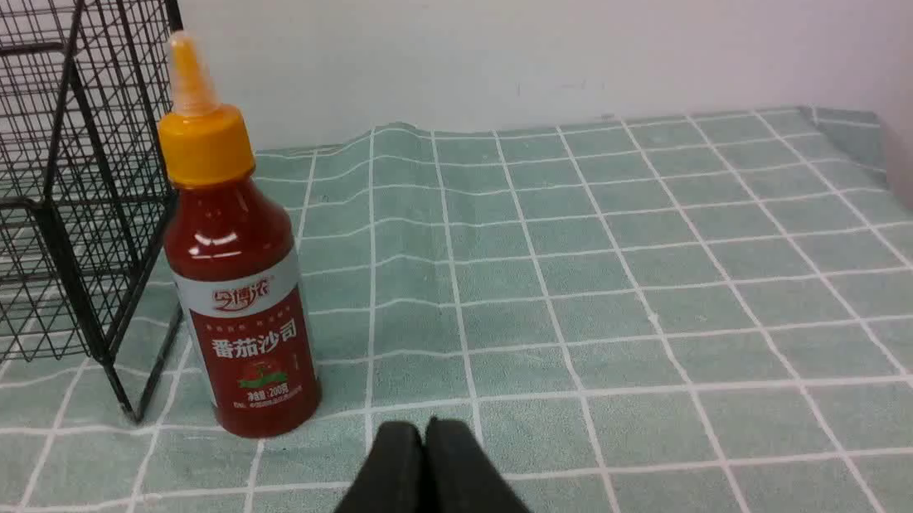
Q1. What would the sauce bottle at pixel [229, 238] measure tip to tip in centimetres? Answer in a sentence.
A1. From one end to the other, the sauce bottle at pixel [229, 238] is roughly 17.0 centimetres.

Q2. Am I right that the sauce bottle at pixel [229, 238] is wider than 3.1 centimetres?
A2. Yes.

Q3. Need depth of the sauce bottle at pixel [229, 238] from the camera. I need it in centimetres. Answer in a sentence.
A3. The sauce bottle at pixel [229, 238] has a depth from the camera of 28.4 centimetres.

